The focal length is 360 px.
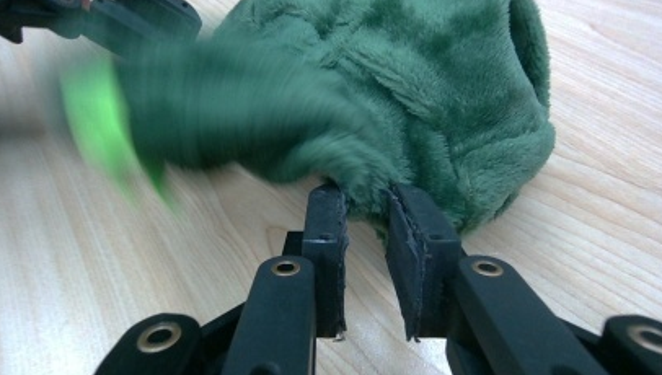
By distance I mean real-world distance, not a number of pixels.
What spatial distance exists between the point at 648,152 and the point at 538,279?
87mm

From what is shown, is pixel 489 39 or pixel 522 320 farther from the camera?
pixel 489 39

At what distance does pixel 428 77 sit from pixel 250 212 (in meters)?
0.11

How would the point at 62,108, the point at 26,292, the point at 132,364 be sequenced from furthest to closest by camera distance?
the point at 62,108
the point at 26,292
the point at 132,364

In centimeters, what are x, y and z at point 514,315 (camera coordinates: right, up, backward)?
(2.8, -2.0, -5.4)

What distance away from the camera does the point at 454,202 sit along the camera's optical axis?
0.315ft

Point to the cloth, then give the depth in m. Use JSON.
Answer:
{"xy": [447, 100], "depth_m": 0.113}

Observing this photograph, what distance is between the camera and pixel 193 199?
185mm

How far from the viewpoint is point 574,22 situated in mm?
221

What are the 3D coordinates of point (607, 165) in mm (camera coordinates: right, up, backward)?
(127, 10, -160)

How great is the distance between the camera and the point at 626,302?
12.8 centimetres

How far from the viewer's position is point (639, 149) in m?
0.16

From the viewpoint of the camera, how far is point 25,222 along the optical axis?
19.2 centimetres

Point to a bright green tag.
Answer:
(95, 116)

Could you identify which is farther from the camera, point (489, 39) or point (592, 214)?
point (592, 214)

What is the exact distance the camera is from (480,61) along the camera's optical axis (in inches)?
4.36

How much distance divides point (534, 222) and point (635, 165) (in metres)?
0.06

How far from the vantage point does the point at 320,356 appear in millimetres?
133

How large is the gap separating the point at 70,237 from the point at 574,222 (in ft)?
0.79
